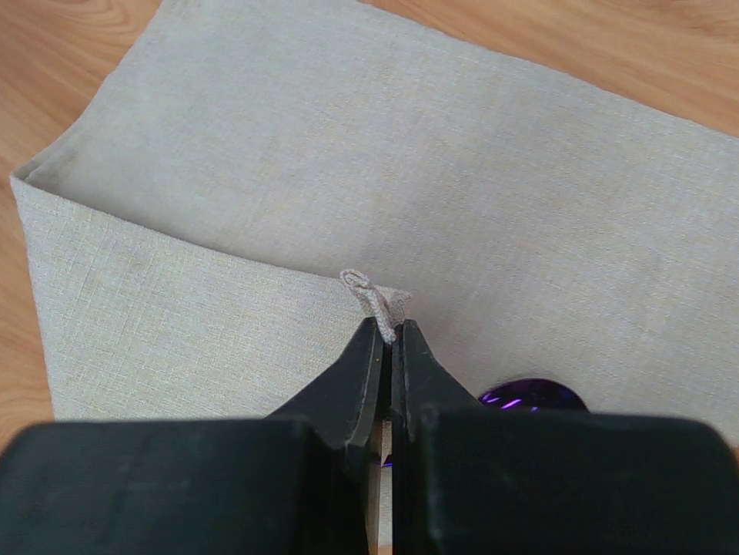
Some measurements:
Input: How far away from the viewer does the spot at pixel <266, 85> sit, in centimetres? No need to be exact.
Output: Roughly 27 centimetres
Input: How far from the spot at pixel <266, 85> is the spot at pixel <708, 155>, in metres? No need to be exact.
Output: Roughly 0.22 metres
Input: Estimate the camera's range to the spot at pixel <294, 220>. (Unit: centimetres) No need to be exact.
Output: Roughly 25 centimetres
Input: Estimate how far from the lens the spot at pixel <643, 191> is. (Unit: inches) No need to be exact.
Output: Roughly 9 inches
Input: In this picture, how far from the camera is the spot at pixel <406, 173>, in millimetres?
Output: Roughly 246 millimetres
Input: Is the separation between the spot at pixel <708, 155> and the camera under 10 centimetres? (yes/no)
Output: No
